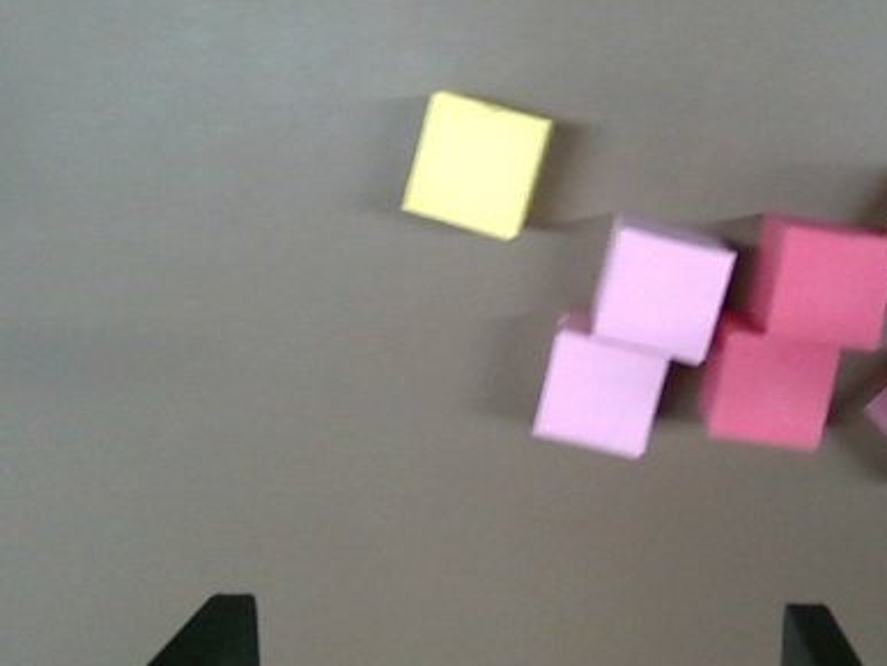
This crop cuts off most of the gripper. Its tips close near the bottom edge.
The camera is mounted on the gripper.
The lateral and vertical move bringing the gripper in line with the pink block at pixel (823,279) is 13.9 cm to the right and 5.3 cm up.
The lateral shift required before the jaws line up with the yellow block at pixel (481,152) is 3.9 cm to the left.
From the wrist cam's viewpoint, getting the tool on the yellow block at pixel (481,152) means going up.
